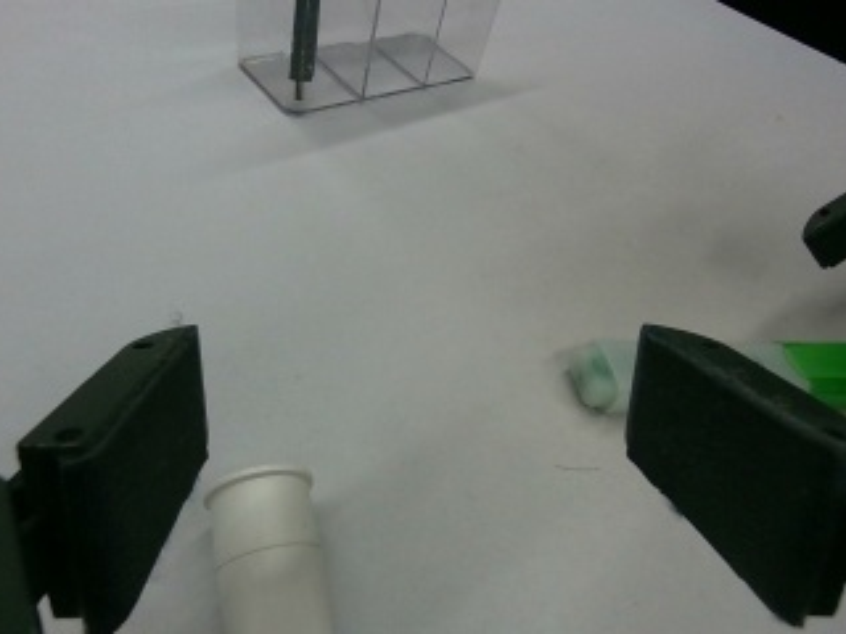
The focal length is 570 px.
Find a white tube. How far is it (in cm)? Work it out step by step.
Position in the image: (257, 503)
Edge pixels: (218, 561), (318, 546)
Size in pixels = √((318 − 218)² + (561 − 546)²) = 101 px
Physical size ≈ 2.2 cm
Depth = focal length × physical size / size in pixels = 570 × 2.2 / 101 = 12.4 cm
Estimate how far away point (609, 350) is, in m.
0.189
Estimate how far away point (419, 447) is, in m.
0.169
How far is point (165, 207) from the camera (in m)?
0.219
